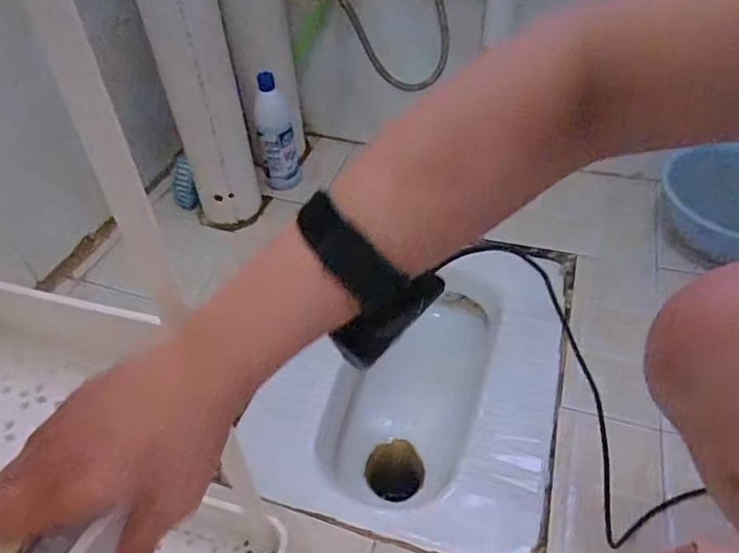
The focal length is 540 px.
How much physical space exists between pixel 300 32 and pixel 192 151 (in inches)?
11.99

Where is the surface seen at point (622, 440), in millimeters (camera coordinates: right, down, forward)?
(315, 204, 676)

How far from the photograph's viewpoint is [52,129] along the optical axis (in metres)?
0.885

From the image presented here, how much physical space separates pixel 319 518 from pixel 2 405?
1.222 feet

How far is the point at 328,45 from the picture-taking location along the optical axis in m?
0.995

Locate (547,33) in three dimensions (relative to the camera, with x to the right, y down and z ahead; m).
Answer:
(0.307, -0.418, 0.937)

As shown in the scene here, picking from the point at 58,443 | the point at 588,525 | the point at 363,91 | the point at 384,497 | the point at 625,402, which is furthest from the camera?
the point at 363,91

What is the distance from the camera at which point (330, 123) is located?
1.223 meters

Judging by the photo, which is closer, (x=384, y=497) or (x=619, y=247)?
(x=384, y=497)

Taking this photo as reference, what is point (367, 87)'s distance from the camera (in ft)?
3.550

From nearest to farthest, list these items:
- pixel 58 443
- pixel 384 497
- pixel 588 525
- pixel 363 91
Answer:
1. pixel 58 443
2. pixel 588 525
3. pixel 384 497
4. pixel 363 91

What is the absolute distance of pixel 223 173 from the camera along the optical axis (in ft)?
2.971

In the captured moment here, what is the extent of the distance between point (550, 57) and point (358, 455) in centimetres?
77.4

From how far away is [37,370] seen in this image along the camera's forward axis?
37.8cm

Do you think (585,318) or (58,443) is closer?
(58,443)

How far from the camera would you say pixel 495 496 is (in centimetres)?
65.9

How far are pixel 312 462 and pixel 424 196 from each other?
531mm

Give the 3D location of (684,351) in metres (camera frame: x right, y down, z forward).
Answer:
(0.199, 0.047, 0.344)

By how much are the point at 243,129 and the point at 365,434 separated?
1.759ft

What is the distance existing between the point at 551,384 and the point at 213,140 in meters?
0.631

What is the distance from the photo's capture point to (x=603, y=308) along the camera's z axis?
0.814 meters

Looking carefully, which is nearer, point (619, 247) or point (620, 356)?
point (620, 356)

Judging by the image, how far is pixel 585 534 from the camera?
1.930 feet
